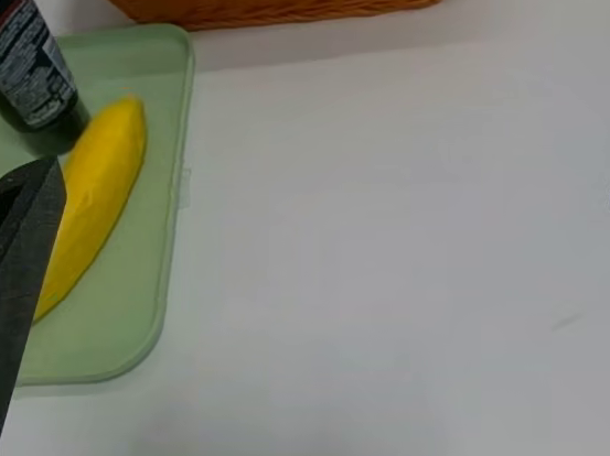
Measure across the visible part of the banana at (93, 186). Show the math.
Actual size: about 14.2 cm
Opposite edges: (38, 318), (131, 97)
Apparent size = sqrt((131 - 38)^2 + (318 - 97)^2) = 240 px
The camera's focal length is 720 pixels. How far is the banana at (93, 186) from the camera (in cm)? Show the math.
Distance from the camera = focal length * actual size / apparent size = 720 * 14.2 / 240 = 42.6 cm
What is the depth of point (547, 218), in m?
0.376
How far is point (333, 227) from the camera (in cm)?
39.3
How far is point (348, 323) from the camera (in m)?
0.358
